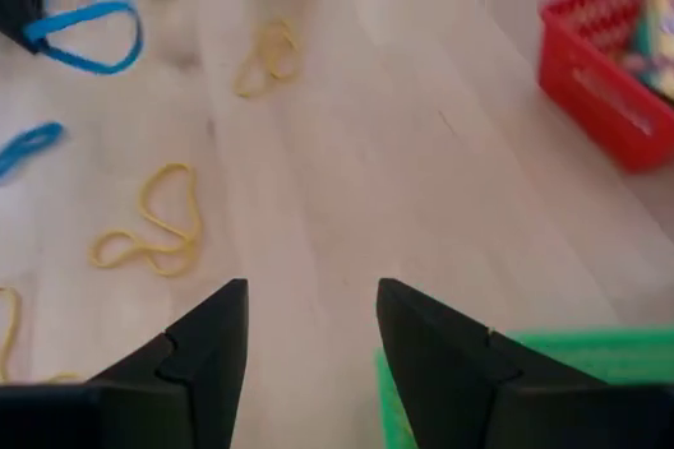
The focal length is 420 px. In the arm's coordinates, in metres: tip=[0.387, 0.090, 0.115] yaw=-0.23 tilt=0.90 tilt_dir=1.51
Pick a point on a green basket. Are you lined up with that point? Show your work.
Green basket: at (628, 356)
Where the gripper would land if it went straight down: (349, 383)
Error right in the picture: about 0.118 m
Error up in the picture: about 0.001 m
Picture right, in the arm's axes = (cos(yaw), sin(yaw)) = (cos(-0.23), sin(-0.23)) = (0.974, -0.228)
Picture up, in the arm's axes = (-sin(yaw), cos(yaw)) = (0.228, 0.974)
Move = error right * picture right + error up * picture up = 0.118 * (0.974, -0.228) + 0.001 * (0.228, 0.974) = (0.115, -0.026) m
New position = tip + move = (0.387, 0.090) + (0.115, -0.026) = (0.502, 0.064) m
Distance to move = sqrt(0.115^2 + (-0.026)^2) = 0.118 m
Lined up (within 0.02 m)? 0.118 >= 0.02, so no
